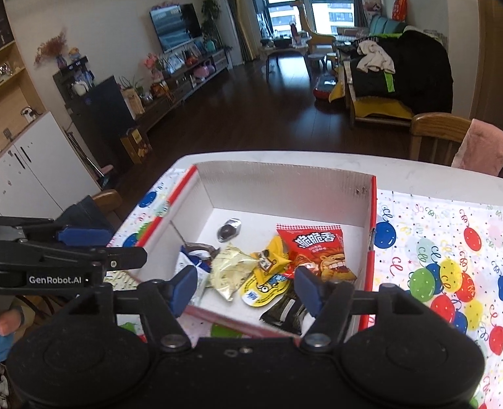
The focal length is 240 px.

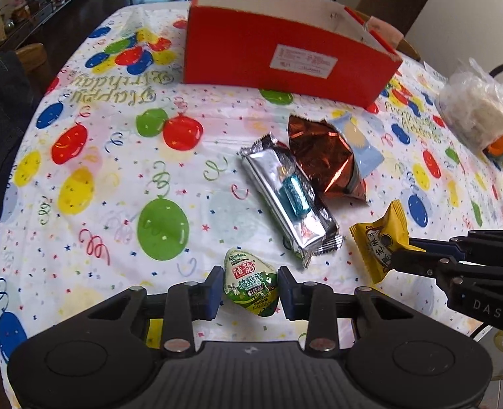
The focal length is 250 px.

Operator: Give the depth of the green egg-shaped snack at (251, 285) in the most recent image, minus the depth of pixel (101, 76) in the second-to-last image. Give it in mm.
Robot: -1860mm.
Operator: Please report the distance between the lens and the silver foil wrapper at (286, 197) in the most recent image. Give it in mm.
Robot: About 206mm.
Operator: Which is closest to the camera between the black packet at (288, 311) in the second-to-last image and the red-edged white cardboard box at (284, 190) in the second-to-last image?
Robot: The black packet.
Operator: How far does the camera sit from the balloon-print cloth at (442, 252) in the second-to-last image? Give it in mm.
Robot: About 290mm.
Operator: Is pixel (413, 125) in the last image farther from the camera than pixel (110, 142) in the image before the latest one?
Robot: No.
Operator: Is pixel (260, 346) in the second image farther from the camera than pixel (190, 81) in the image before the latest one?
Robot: No.
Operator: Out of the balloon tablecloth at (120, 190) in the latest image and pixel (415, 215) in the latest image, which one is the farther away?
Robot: Pixel (415, 215) in the latest image.
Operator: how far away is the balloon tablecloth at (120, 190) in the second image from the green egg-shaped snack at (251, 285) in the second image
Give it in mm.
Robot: About 142mm.
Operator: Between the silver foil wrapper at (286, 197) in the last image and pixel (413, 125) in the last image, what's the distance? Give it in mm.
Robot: About 345mm.
